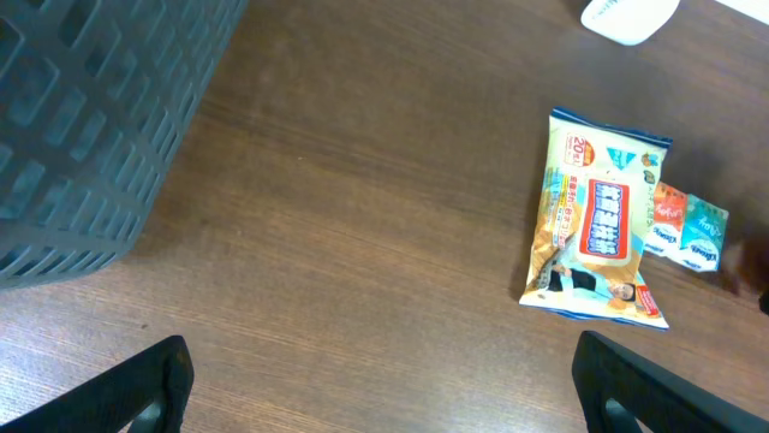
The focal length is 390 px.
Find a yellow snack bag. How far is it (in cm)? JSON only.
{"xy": [585, 284], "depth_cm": 38.1}
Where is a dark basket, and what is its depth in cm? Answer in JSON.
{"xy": [108, 60], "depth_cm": 18.5}
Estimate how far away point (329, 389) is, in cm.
34.6
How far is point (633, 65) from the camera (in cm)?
49.4
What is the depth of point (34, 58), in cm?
14.4
